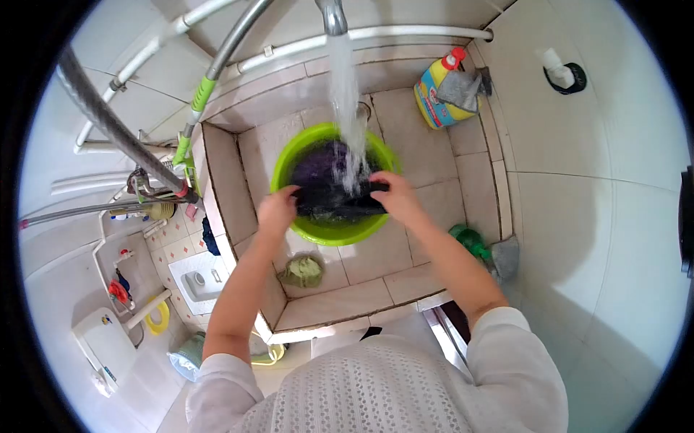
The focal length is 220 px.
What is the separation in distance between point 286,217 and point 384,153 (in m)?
0.25

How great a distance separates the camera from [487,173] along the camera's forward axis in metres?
0.45

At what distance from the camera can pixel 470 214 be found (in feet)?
1.94

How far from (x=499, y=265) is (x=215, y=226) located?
26.26 inches

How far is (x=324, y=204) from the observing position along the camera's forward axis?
466 mm

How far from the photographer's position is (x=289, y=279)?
0.60 m

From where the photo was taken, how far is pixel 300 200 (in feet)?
1.57

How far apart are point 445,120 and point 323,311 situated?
0.56 m

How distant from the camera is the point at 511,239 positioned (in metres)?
0.45

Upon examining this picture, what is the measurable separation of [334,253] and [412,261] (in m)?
0.23

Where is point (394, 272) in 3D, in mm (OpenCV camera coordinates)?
(107, 148, 638)

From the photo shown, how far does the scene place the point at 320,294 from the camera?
62.6cm

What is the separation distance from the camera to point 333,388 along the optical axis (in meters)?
0.21

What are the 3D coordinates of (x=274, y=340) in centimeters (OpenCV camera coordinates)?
(-20.8, 29.4, 47.0)

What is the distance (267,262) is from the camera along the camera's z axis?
1.195ft

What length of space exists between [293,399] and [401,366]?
14.7 centimetres

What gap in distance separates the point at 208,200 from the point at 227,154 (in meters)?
0.14

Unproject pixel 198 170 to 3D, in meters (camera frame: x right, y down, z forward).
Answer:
(-0.350, -0.115, 0.383)
